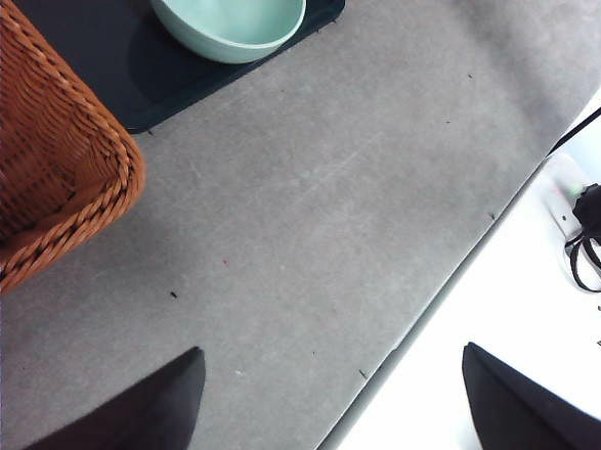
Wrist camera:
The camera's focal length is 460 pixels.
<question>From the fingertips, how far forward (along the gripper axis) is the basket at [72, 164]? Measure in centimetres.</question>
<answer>19.1 centimetres</answer>
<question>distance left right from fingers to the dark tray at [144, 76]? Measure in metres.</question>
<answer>0.145 metres left</answer>
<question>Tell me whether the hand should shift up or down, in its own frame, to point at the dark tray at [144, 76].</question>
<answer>up</answer>
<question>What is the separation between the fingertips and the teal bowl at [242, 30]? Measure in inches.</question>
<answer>13.9 inches</answer>
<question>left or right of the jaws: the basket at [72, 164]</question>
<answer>left</answer>
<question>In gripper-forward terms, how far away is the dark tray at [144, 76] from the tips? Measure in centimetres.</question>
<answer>27.0 centimetres</answer>
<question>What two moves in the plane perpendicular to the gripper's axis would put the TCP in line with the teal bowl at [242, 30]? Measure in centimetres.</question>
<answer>7.9 centimetres left, 10.4 centimetres up</answer>
